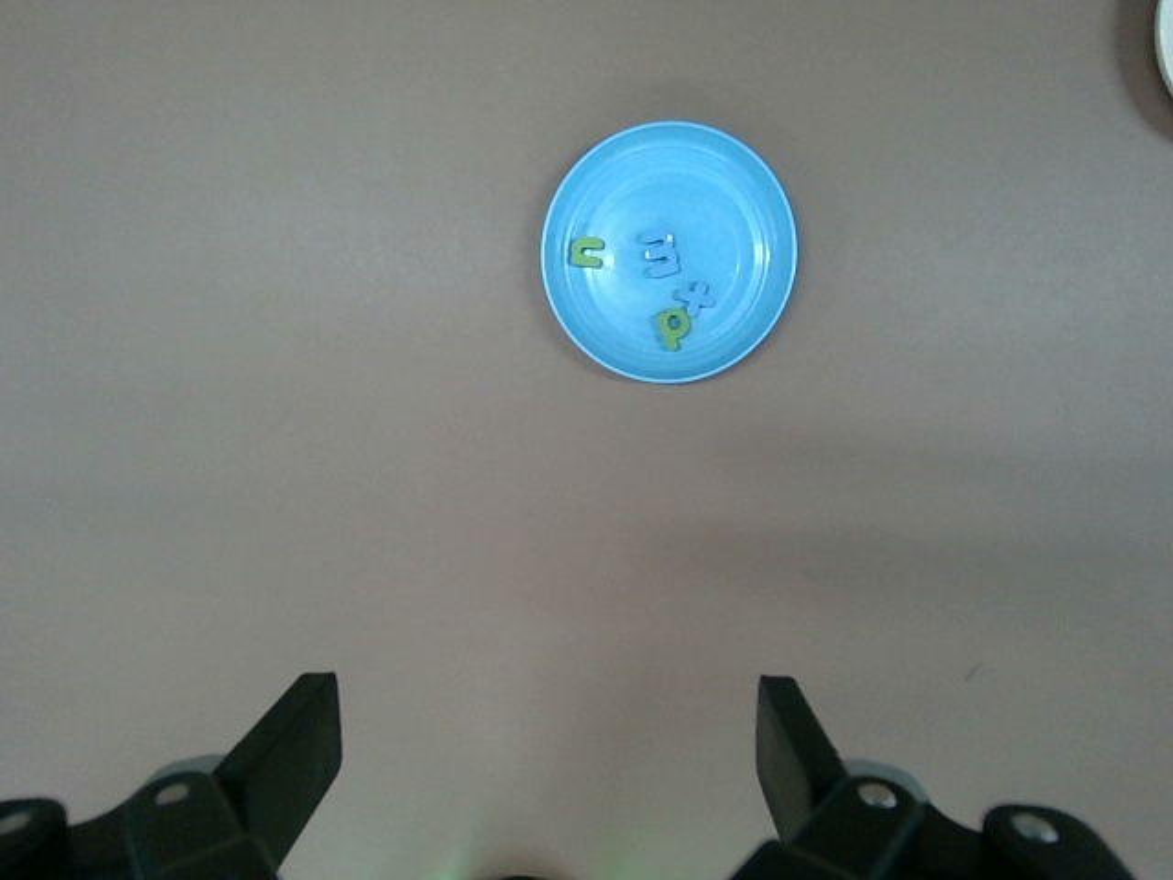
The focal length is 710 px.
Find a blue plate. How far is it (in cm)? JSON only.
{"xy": [669, 239], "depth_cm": 56.9}
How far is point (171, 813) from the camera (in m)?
0.100
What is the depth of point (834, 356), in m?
0.587
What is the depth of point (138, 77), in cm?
56.8
